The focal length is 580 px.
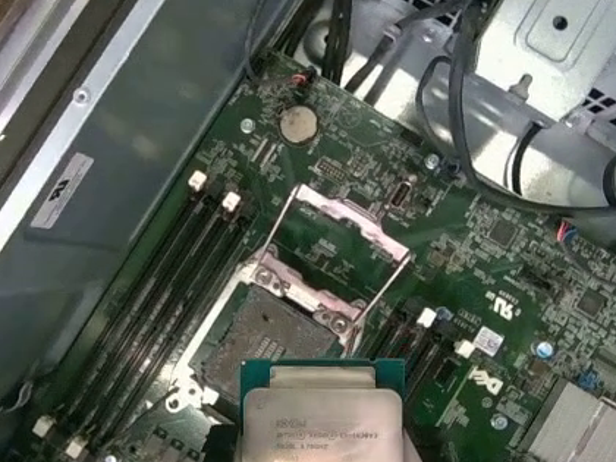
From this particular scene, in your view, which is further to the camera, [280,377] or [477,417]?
[477,417]

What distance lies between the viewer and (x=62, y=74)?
0.537 feet

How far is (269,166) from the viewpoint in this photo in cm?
31.3

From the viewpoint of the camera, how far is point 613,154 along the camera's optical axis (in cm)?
33.0

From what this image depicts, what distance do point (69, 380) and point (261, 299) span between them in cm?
11.1

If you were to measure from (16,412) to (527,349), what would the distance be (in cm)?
26.5

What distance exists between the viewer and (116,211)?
0.863ft

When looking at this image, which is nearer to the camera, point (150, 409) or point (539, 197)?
point (150, 409)

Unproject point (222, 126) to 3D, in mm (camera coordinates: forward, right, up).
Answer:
(315, -47, 57)

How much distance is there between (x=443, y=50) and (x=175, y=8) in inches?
7.40

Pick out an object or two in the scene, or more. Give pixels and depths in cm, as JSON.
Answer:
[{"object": "cpu cover", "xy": [341, 250], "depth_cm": 31.1}]

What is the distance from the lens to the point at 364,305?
30.9 cm

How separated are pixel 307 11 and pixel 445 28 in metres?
0.079

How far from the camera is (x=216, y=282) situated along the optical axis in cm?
30.8

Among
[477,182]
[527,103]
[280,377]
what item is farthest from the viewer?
[477,182]

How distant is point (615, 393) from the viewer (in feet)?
1.008

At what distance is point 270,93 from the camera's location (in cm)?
31.6

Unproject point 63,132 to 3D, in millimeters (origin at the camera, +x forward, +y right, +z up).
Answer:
(164, -70, 28)
